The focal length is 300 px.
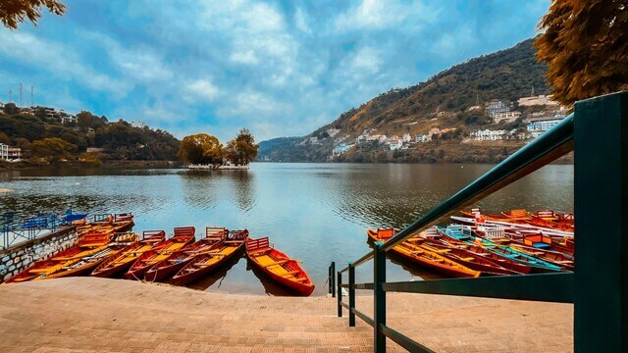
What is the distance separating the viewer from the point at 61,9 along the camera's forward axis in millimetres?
5816

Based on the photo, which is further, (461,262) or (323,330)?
(461,262)

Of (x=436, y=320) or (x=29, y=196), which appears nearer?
(x=436, y=320)

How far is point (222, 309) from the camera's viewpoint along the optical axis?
7.89 meters

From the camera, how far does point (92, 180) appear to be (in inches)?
2419

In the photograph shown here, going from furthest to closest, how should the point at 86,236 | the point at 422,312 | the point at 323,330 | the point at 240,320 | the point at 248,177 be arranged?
the point at 248,177 > the point at 86,236 > the point at 422,312 > the point at 240,320 > the point at 323,330

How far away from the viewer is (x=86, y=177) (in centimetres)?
6825

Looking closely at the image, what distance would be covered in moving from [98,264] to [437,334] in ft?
50.9

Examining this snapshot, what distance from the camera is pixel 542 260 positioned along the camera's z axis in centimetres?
1320

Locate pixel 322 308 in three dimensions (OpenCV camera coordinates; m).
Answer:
(0.22, 3.43, 7.85)

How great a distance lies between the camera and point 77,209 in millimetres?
31328

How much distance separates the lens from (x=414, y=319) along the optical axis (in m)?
5.63

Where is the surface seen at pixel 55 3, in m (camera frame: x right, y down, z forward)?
(-4.89, -3.27, 5.71)

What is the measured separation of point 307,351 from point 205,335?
1770mm

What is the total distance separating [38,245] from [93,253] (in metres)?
2.28

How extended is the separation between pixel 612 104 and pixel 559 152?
0.78 ft

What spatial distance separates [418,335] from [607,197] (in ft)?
13.8

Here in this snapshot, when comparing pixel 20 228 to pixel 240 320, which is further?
pixel 20 228

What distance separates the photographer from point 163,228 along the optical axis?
25.2 m

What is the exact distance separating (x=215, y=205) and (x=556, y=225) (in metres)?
32.4

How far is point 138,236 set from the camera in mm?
20125

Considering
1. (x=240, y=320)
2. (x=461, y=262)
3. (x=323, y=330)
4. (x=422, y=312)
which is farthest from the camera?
(x=461, y=262)

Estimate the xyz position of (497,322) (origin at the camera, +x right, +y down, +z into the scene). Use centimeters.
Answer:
(301, 238, 495)
